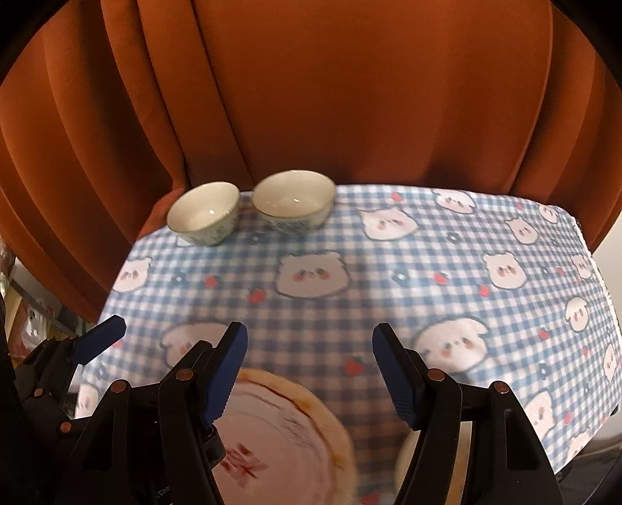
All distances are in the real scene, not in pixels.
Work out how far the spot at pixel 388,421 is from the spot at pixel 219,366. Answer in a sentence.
My estimate is 21.5cm.
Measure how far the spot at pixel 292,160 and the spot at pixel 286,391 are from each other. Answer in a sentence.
They're about 38.0cm apart.
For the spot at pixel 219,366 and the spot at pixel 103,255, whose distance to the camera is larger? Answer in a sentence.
The spot at pixel 103,255 is further.
